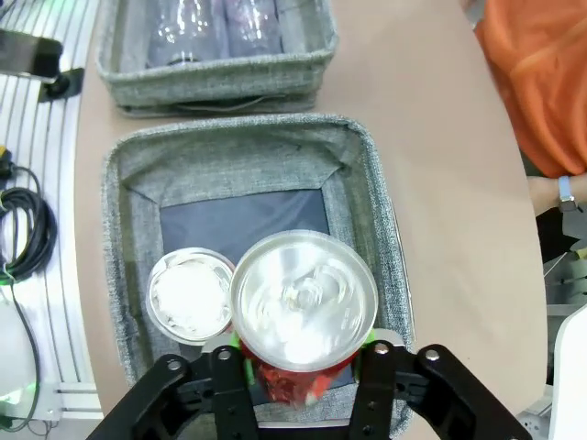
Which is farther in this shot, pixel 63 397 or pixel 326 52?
pixel 63 397

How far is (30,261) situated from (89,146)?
0.680 ft

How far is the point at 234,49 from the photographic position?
0.31 m

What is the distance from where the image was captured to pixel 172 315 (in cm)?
16.9

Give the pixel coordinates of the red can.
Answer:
(302, 312)

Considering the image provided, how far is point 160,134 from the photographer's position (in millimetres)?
232

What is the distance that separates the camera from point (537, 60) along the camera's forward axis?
13.60 inches

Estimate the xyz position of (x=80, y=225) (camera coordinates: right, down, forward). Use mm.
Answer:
(-214, -1, 284)

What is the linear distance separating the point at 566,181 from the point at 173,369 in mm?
576

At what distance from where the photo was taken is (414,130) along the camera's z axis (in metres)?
0.38

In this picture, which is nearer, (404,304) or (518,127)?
(404,304)

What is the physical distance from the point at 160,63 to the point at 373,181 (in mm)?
253

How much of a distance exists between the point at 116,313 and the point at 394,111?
365 millimetres

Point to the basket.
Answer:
(230, 137)

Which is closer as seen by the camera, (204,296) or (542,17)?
(204,296)

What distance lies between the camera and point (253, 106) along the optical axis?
1.094 ft

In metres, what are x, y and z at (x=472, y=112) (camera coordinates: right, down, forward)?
(0.256, -0.164, 0.411)

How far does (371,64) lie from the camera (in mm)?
385

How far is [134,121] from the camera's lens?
0.31m
